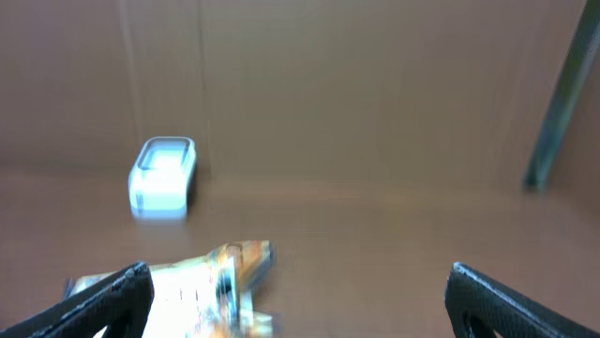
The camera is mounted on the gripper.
Distance from camera: which is greater, the point at column 191, row 209 or the point at column 538, row 307?
A) the point at column 538, row 307
B) the point at column 191, row 209
B
What depth does the camera see the point at column 401, row 46 at?
A) 172 mm
B) 308 mm
C) 552 mm
D) 989 mm
C
distance the point at column 191, row 209 and the point at column 538, row 307
A) 245 mm
B) 497 mm
B
The point at column 487, row 246 vs the point at column 24, row 85, which is nearer the lens?
A) the point at column 487, row 246
B) the point at column 24, row 85
A
